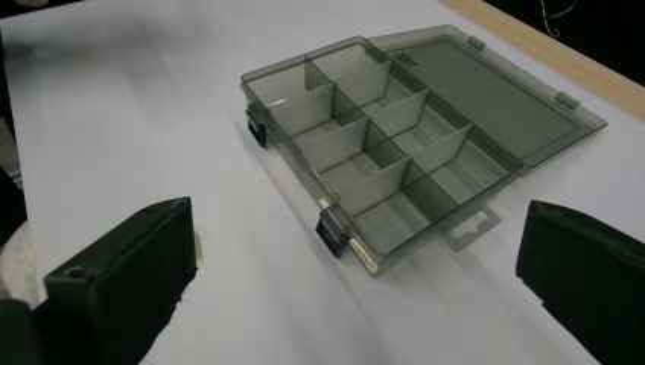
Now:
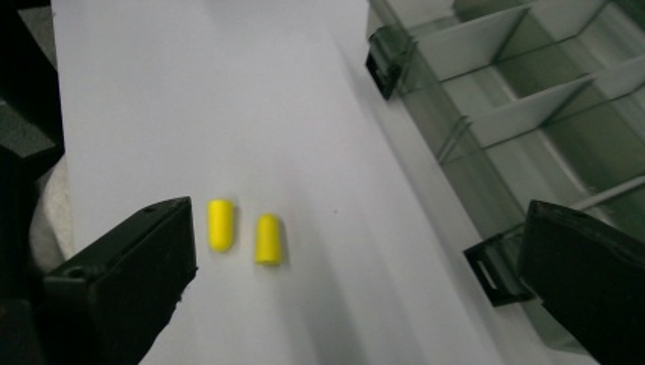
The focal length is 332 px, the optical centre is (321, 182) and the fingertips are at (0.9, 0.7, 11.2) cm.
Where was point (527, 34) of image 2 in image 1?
[342, 99]
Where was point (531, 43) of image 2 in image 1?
[348, 104]
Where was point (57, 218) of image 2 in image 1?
[11, 279]
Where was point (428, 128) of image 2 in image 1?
[289, 160]
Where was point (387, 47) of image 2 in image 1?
[255, 115]
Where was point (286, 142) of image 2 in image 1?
[198, 184]
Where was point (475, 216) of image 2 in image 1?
[320, 203]
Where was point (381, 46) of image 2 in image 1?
[251, 115]
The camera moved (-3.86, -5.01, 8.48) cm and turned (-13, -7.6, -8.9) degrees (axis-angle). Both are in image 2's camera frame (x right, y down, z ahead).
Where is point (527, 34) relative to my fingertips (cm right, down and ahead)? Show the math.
Same point in image 1: (342, 99)
Lens distortion: small
With the camera's turn undone = (342, 99) rotated by (13, 7.6, 8.9) degrees = (411, 19)
Parallax in x = 411 - 527 = -116 px
Pixels from centre = 411 - 321 = 90 px
Depth = (focal length × move right - pixels from centre × move ahead) / parallax = (332 × (-3.86) - 90 × 8.48) / (-116) = (-1281.52 - 763.2) / (-116) = -2044.72 / (-116) = 17.6 cm
Right of the camera ≈ 11.0 cm
Down from the camera ≈ -8.0 cm
From the fingertips = (right, down, depth) - fingertips = (11.0, -8.0, 17.6) - (0.9, 0.7, 11.2) = (10.1, -8.7, 6.4) cm
If I closed now, would that point be between the fingertips? no
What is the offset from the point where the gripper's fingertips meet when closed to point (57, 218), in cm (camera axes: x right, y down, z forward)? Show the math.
Same point in image 1: (11, 279)
Lens distortion: small
With the camera's turn undone = (11, 279) rotated by (13, 7.6, 8.9) degrees = (86, 156)
Parallax in y = 156 - 218 = -62 px
Pixels from centre = 156 - 182 = -26 px
Depth = (focal length × move down - pixels from centre × move ahead) / parallax = (332 × (-5.01) - (-26) × 8.48) / (-62) = (-1663.32 - (-220.48)) / (-62) = -1442.84 / (-62) = 23.3 cm
Right of the camera ≈ -18.8 cm
Down from the camera ≈ 2.5 cm
From the fingertips = (right, down, depth) - fingertips = (-18.8, 2.5, 23.3) - (0.9, 0.7, 11.2) = (-19.7, 1.8, 12.1) cm
If I closed now, would that point be between the fingertips? no
